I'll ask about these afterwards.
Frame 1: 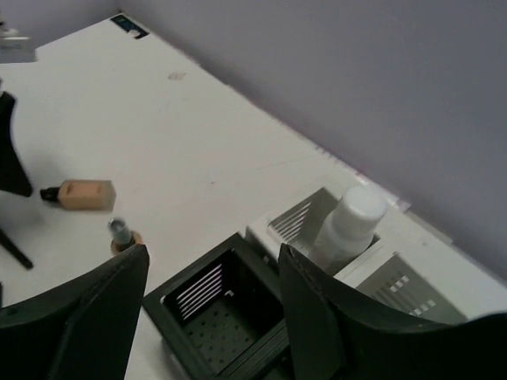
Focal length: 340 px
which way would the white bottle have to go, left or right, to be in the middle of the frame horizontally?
Left.
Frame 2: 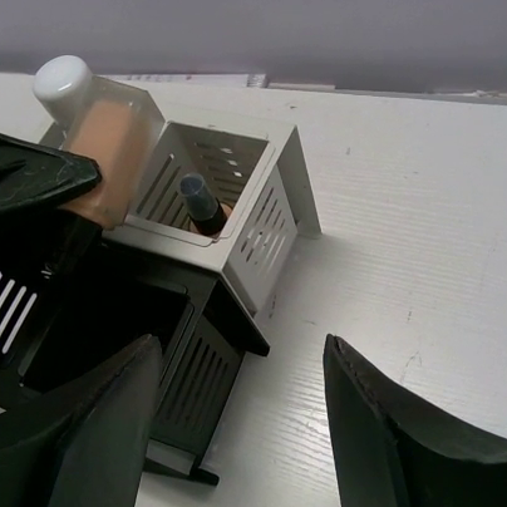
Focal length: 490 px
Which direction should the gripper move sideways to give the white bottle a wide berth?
Right.
